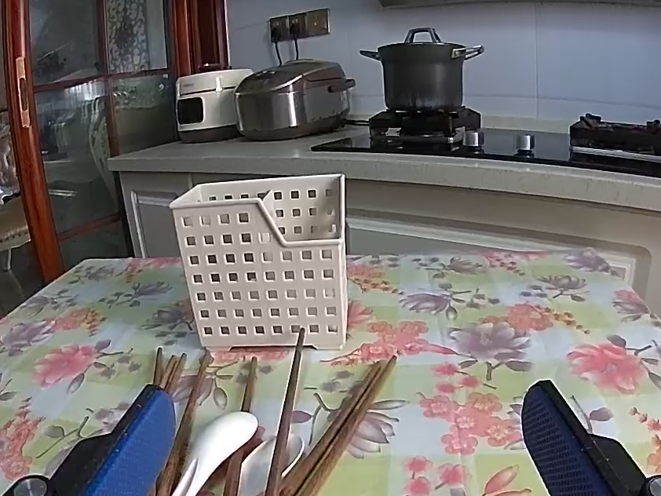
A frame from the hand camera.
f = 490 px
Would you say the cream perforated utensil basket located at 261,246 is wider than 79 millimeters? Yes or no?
Yes.
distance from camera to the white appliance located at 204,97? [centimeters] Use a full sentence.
Along the camera's viewing axis, the white appliance located at 204,97 is 138.2 centimeters out.
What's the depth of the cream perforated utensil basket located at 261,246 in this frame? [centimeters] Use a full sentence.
The cream perforated utensil basket located at 261,246 is at a depth of 40.9 centimeters.
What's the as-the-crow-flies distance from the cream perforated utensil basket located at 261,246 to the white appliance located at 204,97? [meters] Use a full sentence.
The white appliance located at 204,97 lies at a distance from the cream perforated utensil basket located at 261,246 of about 1.152 meters.
